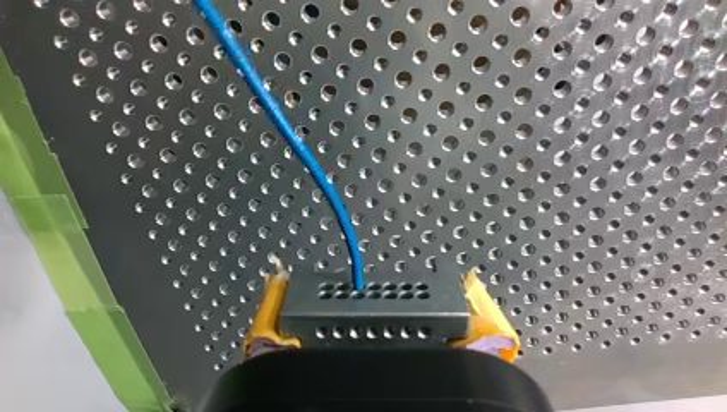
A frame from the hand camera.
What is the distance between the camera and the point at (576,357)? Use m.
roughly 0.38 m
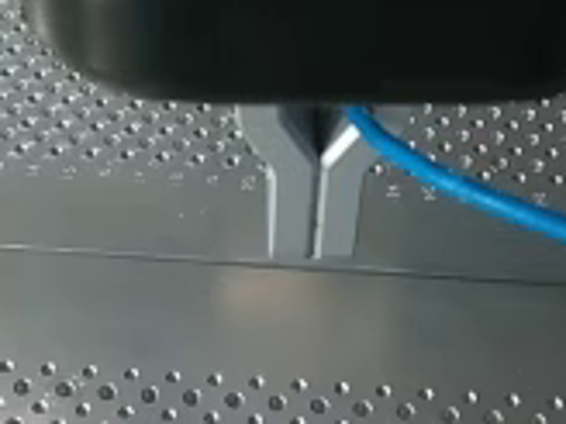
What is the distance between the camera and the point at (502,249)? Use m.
roughly 0.56 m
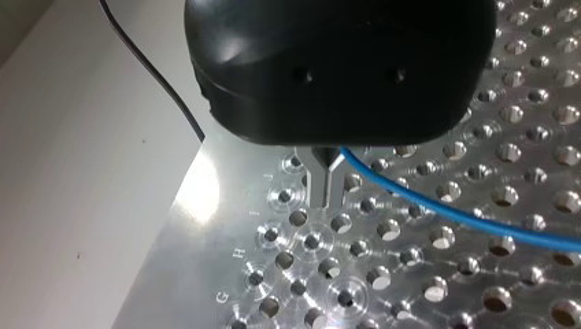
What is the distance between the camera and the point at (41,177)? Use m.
roughly 1.29 m
